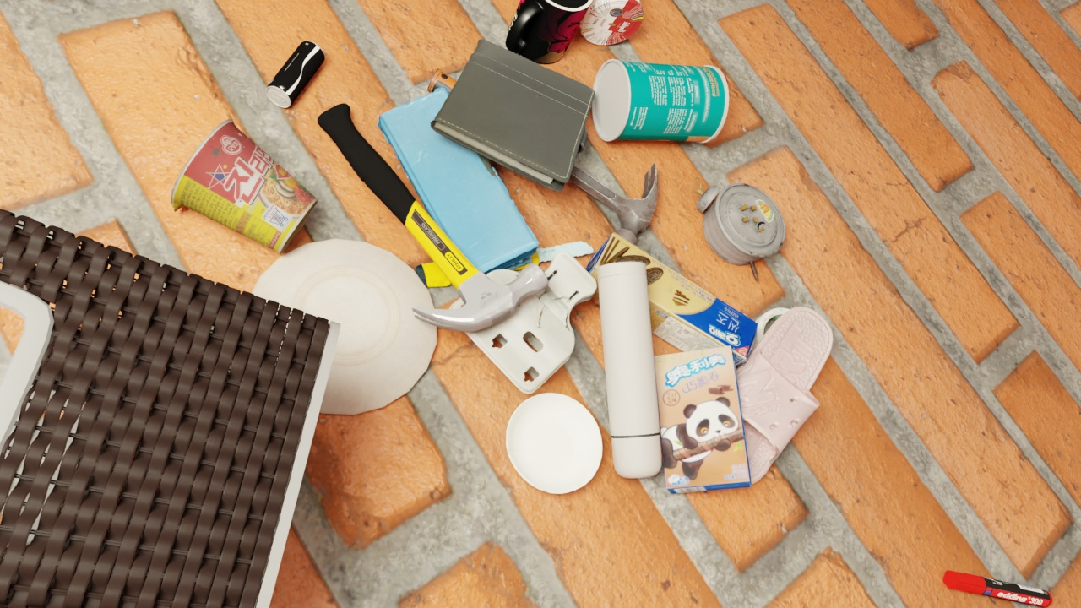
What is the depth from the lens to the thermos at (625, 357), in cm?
81.9
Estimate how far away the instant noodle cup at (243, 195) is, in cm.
76.8
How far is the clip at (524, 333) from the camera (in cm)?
83.4
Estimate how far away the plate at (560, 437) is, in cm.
79.8
